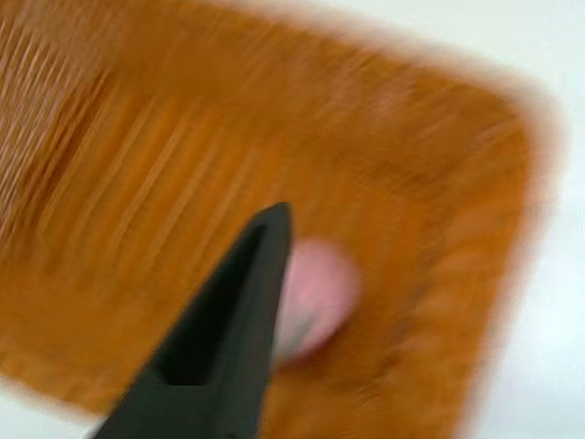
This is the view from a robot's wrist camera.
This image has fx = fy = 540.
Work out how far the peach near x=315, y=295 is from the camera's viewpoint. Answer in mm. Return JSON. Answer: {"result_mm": 330}
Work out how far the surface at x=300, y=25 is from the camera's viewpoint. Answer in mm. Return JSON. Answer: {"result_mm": 293}
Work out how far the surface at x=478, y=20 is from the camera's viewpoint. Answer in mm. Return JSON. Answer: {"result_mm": 369}
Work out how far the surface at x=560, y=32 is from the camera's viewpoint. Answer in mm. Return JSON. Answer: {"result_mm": 354}
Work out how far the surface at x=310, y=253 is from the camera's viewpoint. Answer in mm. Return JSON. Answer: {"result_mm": 340}
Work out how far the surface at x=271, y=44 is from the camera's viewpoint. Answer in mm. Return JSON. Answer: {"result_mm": 312}
